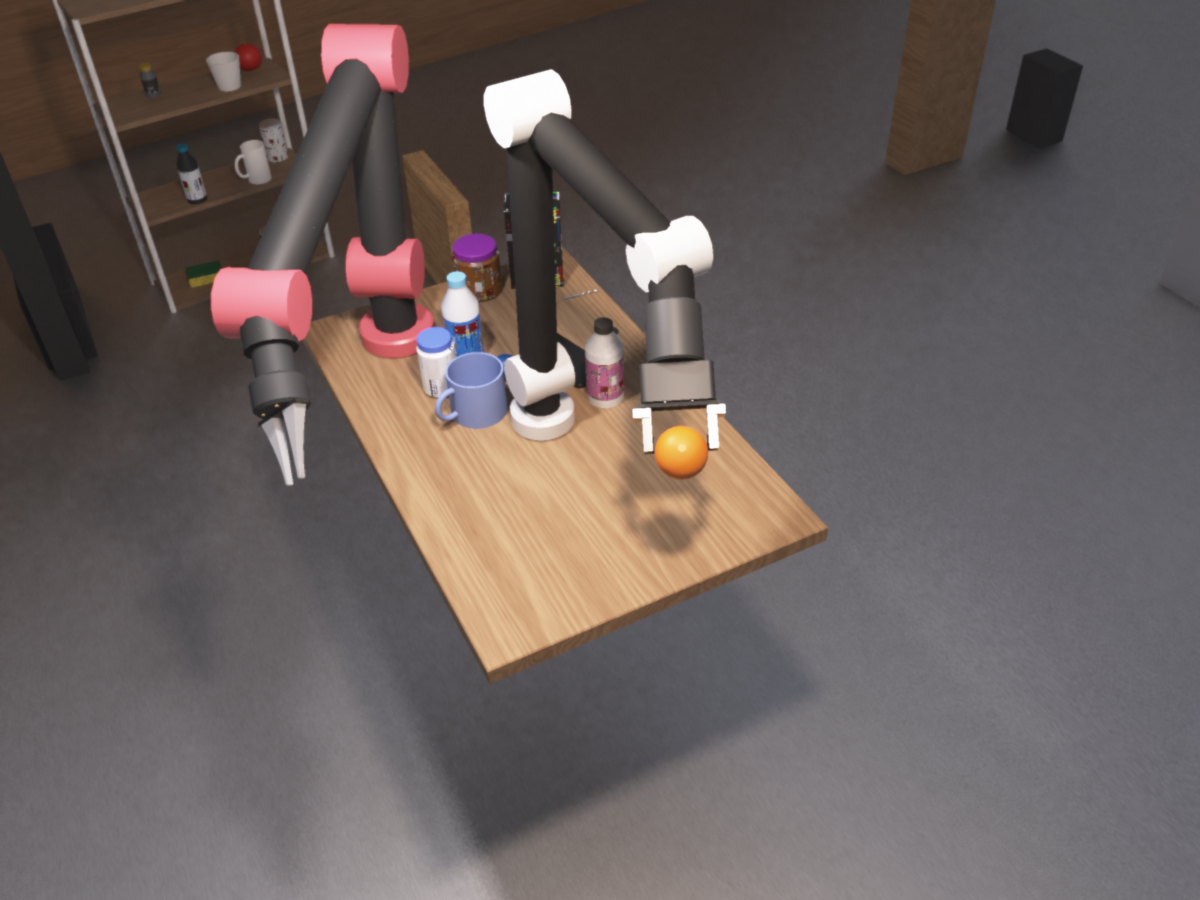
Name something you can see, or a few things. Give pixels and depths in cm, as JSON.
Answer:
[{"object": "mug", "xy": [478, 399], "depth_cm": 174.8}, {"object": "bottle", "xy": [604, 365], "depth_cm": 176.0}]

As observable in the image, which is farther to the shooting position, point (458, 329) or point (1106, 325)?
point (1106, 325)

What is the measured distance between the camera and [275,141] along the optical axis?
11.381 feet

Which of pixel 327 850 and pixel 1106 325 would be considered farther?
pixel 1106 325

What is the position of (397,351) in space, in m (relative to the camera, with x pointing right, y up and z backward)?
(-0.348, 0.169, -1.919)

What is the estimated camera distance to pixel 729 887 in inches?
80.51

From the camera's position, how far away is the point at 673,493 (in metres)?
1.67

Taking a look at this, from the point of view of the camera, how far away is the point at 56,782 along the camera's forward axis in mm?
2243

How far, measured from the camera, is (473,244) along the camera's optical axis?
2016mm

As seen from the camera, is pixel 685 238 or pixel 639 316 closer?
pixel 685 238

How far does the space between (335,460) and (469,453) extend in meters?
1.29

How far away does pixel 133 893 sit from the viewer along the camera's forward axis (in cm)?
206.5

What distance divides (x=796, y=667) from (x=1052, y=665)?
54.7 cm

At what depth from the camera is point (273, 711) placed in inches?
92.77

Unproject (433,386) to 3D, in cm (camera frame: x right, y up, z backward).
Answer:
(-27.2, 10.4, -182.7)

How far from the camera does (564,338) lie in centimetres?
194.9

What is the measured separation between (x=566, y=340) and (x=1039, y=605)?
131.2 cm

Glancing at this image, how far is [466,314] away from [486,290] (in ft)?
0.72
